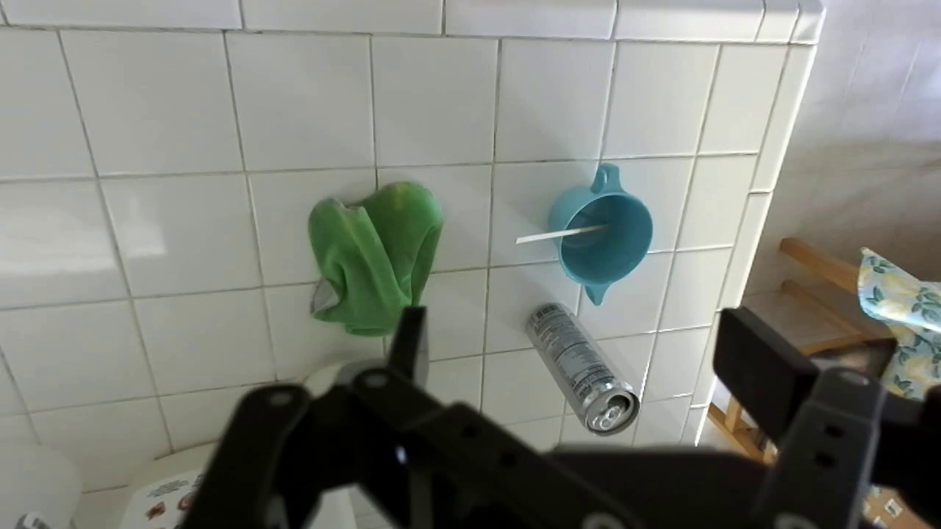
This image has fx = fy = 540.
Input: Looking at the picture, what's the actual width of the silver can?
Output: around 5.3 cm
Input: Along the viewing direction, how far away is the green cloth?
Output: around 49.3 cm
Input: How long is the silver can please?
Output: around 15.6 cm
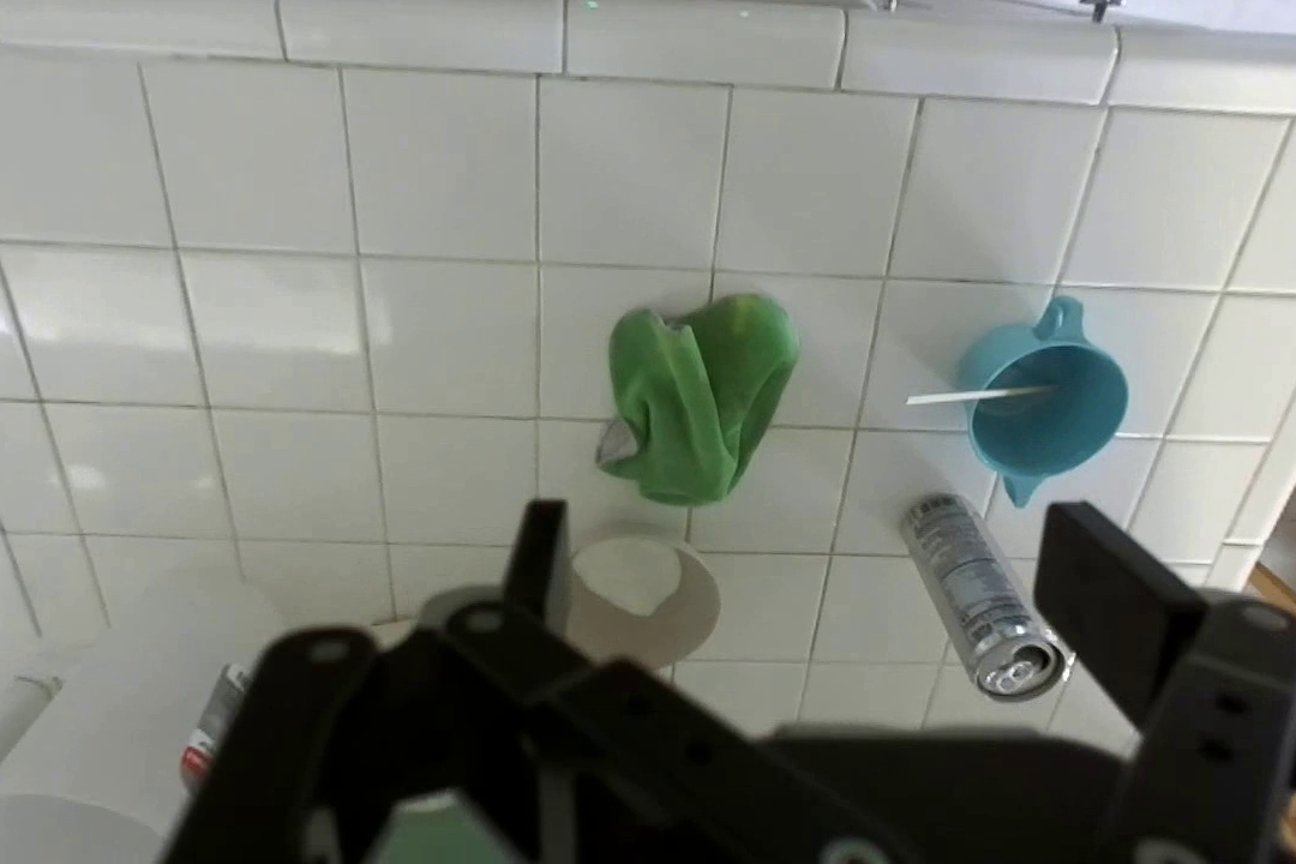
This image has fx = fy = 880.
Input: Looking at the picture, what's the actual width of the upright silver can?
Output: around 5.2 cm
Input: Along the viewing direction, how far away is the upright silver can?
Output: around 54.9 cm
